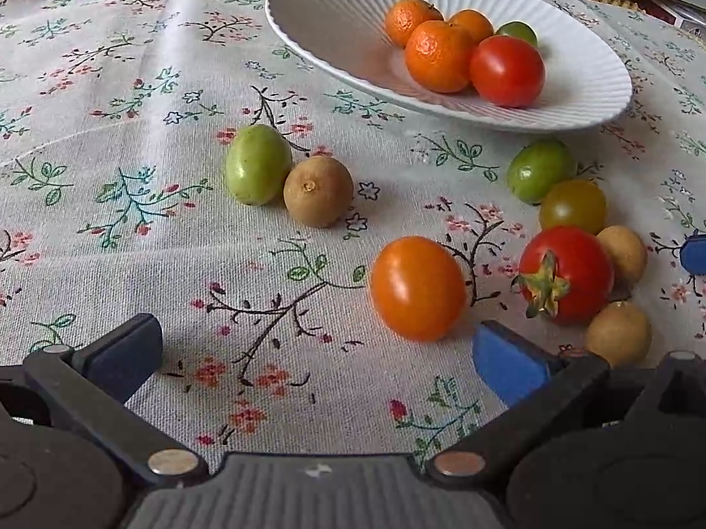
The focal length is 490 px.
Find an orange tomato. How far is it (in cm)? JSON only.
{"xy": [417, 286], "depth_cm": 14.3}
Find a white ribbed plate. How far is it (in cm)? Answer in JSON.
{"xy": [330, 12], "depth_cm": 27.3}
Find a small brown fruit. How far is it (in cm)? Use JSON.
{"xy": [627, 253], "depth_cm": 16.0}
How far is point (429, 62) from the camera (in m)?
0.236
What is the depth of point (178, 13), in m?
0.318
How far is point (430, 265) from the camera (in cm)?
14.7
